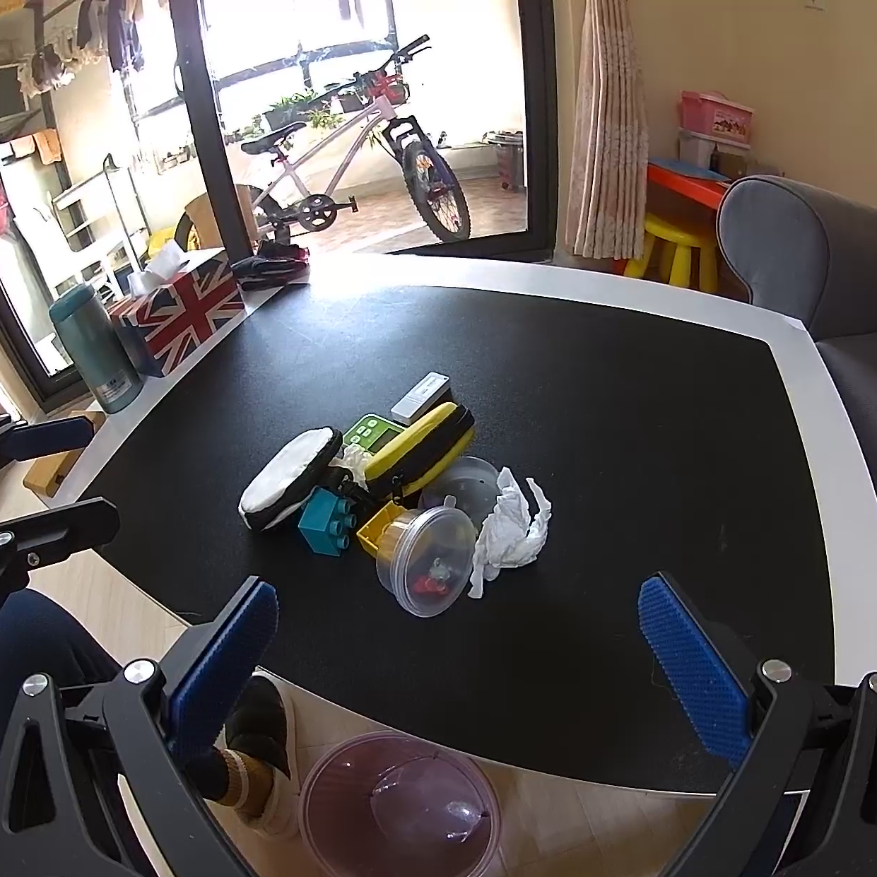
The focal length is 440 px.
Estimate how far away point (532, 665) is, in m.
0.212
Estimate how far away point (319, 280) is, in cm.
56.6
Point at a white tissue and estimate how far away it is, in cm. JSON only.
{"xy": [512, 540], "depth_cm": 22.8}
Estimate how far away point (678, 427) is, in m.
0.317
